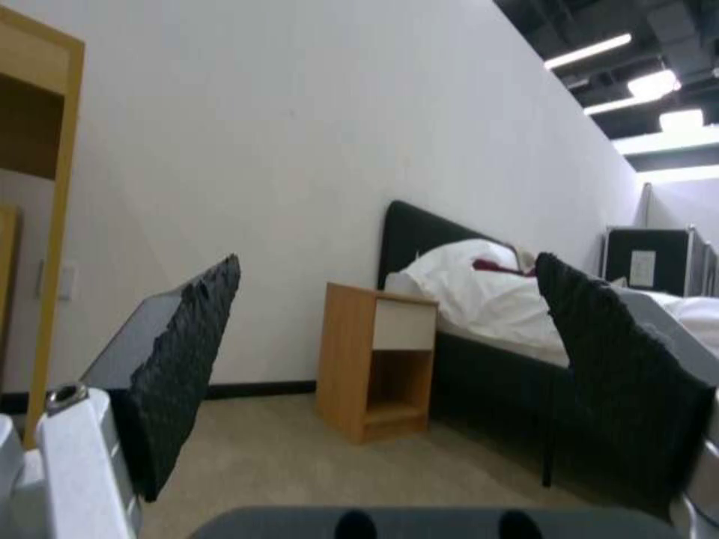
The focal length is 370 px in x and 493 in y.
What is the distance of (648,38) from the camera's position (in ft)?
15.49

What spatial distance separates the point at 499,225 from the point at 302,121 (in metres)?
1.64

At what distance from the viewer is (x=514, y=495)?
1.19 metres

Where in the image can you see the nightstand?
[378,358]

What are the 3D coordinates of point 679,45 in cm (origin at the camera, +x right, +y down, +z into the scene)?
(406.6, -214.3, 463.9)

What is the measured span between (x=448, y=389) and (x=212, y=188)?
1.23 metres

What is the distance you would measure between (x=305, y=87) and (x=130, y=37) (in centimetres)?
71.3

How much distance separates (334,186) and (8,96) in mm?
1219

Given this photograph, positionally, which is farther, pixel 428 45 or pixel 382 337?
pixel 428 45

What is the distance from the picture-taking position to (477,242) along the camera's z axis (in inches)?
74.24

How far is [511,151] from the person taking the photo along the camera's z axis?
8.918ft

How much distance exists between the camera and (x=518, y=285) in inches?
57.52

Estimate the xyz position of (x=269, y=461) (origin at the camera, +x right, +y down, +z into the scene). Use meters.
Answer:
(-0.287, 0.457, 1.148)

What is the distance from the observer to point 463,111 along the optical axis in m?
2.39

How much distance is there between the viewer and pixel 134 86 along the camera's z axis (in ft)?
4.37

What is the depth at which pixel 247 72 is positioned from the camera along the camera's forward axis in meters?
1.57

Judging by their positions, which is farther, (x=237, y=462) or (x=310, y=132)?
(x=310, y=132)

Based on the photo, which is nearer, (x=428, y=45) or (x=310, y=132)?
(x=310, y=132)
